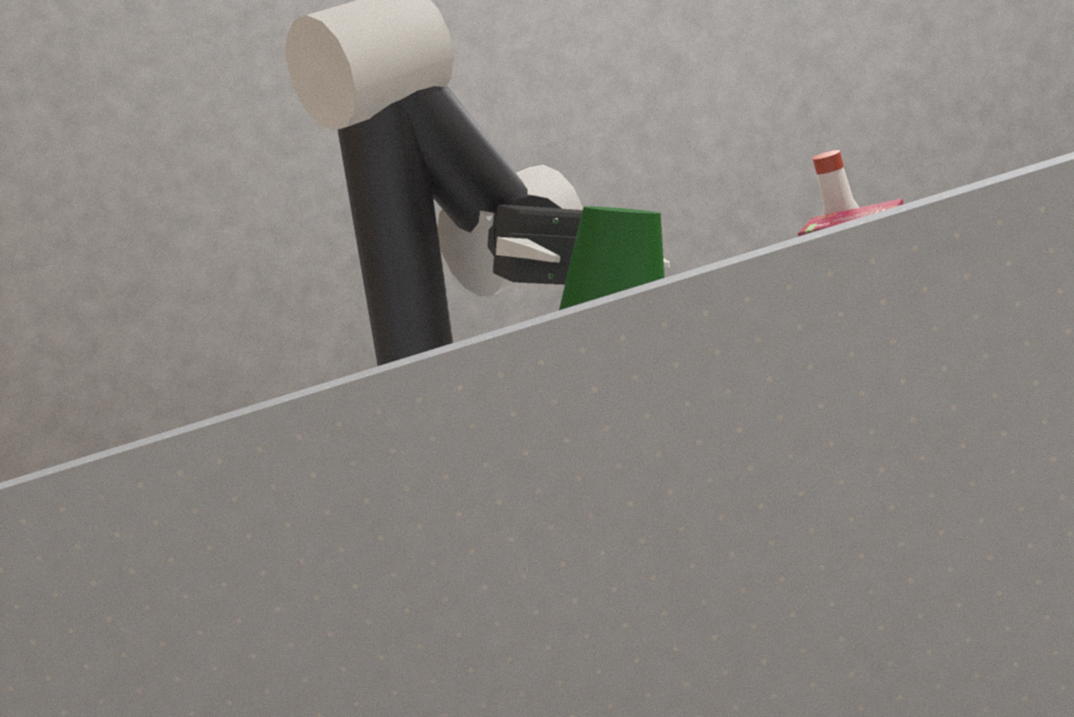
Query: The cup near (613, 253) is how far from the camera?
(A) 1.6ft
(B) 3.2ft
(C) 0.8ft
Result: (B)
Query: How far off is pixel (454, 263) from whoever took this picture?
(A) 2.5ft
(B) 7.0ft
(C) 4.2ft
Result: (C)
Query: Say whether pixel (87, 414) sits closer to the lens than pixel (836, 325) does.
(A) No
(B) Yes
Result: (A)
